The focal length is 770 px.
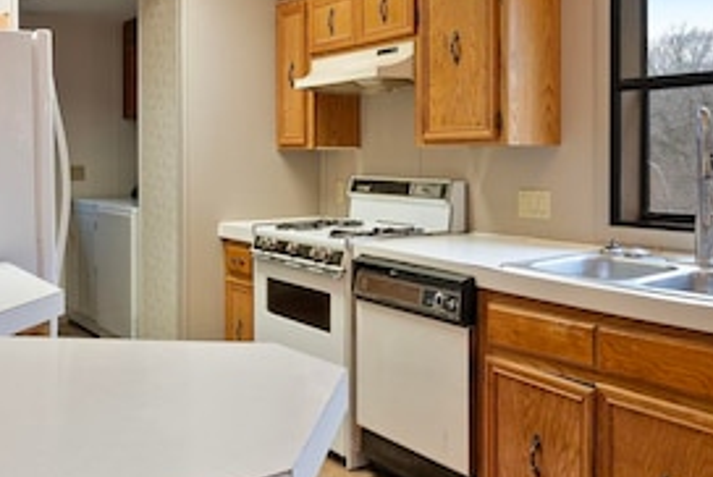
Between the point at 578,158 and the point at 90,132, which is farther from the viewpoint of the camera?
the point at 90,132

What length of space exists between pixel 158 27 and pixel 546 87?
7.68 ft

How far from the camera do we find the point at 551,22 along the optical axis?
297 cm

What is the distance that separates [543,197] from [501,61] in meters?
0.61

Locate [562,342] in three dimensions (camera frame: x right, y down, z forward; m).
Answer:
(0.59, 0.29, 2.29)

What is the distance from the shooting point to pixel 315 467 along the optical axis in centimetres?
93

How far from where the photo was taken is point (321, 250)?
10.4ft

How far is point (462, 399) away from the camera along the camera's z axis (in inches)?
105

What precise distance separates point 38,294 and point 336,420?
1228mm

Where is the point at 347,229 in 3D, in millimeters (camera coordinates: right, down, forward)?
(-49, -57, 3679)

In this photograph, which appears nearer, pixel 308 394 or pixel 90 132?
pixel 308 394

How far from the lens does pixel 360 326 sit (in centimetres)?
306

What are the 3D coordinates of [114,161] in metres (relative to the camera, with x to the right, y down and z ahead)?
(-1.92, -0.62, 5.95)

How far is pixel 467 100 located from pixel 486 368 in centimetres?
104

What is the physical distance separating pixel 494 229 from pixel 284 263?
93 centimetres

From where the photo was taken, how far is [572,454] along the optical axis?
2304 mm

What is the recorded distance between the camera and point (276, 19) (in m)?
4.21

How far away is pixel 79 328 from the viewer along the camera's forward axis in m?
5.46

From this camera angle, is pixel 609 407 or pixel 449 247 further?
pixel 449 247

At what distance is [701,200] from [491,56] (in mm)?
926

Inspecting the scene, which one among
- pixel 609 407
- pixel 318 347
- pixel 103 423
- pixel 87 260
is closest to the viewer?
pixel 103 423

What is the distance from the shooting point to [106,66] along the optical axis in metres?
5.86

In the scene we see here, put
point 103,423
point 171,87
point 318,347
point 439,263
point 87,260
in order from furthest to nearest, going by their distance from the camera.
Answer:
point 87,260 → point 171,87 → point 318,347 → point 439,263 → point 103,423
